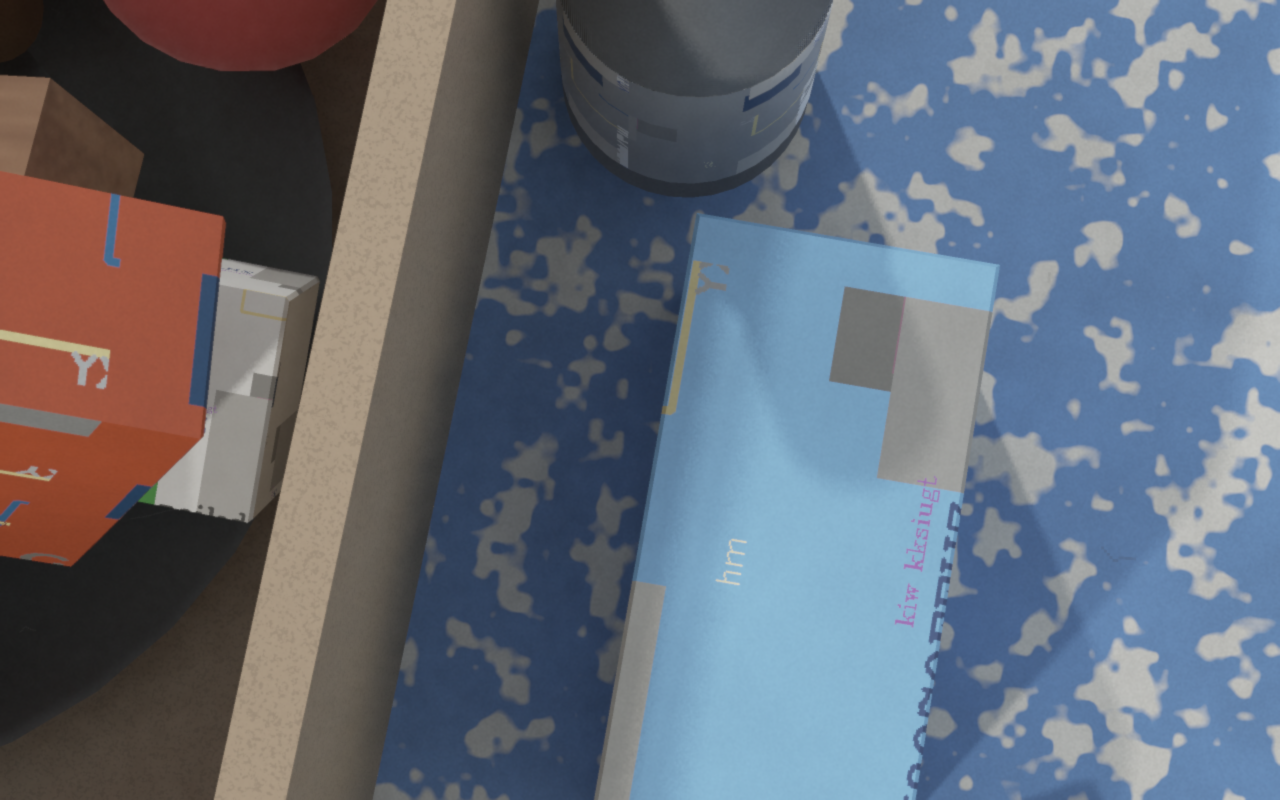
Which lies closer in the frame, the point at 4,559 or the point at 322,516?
the point at 322,516

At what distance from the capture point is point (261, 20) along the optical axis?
612 mm

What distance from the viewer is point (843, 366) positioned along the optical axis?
0.603 meters

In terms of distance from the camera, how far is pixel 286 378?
62.4 centimetres

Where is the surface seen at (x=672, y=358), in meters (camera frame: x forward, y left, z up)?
(0.604, -0.007, 0.008)

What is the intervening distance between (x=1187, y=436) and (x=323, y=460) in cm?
24.9

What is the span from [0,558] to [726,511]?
173 mm

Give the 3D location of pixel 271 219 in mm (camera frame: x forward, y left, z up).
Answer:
(666, 82, 40)

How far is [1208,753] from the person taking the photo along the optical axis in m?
0.672

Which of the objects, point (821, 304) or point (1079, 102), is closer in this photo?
point (821, 304)

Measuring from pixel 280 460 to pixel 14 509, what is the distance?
0.317 feet

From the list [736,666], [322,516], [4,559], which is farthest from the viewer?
[4,559]

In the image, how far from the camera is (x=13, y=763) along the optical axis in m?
0.666

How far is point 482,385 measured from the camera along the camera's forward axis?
2.241ft

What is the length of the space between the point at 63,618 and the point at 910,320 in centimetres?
19.8

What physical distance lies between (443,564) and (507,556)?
0.57 inches

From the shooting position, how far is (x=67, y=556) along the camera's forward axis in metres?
0.578

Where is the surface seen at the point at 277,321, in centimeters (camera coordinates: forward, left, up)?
(60.8, 7.4, 1.6)

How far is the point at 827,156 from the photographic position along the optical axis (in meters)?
0.692

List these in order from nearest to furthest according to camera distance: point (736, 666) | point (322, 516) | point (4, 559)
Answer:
point (322, 516)
point (736, 666)
point (4, 559)

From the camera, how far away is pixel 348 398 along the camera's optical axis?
511mm

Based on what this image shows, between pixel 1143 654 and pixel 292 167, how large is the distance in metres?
0.220

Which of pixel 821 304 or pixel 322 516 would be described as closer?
pixel 322 516
